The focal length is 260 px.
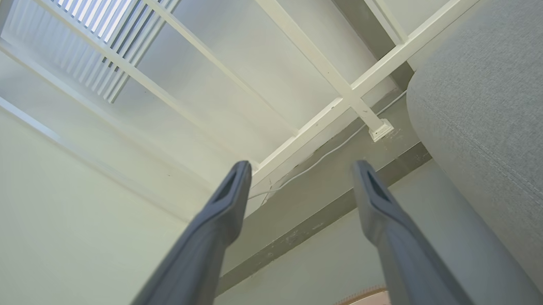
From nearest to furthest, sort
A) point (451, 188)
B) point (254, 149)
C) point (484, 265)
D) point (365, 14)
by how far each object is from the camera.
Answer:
point (484, 265), point (451, 188), point (365, 14), point (254, 149)

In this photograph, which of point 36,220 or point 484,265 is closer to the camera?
point 484,265

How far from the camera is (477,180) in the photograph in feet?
0.838

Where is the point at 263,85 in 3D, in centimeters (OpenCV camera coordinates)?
(-2.9, -25.1, 95.3)

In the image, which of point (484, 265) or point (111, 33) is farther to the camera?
point (111, 33)

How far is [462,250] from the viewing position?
46.6 centimetres

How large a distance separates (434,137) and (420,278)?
0.341 meters

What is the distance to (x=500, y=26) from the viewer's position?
276mm

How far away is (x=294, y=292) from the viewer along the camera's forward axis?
744 mm

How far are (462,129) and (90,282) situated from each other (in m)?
1.117

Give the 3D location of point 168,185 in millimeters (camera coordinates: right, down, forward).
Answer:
(-399, 129, 1021)

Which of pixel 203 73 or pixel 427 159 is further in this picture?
pixel 203 73

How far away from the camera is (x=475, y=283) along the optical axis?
41.8 cm

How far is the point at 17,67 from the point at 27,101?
11.0cm

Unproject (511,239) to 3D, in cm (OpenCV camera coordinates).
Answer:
(24.0, 8.8, 23.0)

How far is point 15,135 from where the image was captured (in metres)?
0.815

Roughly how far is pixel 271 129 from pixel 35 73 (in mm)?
752

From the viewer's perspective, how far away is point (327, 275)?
68.7cm

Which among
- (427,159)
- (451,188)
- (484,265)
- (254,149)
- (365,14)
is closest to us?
(484,265)

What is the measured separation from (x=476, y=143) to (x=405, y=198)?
0.432m

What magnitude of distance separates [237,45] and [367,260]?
30.74 inches

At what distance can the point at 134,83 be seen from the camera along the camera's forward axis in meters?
0.963

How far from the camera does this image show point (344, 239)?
71.8 cm
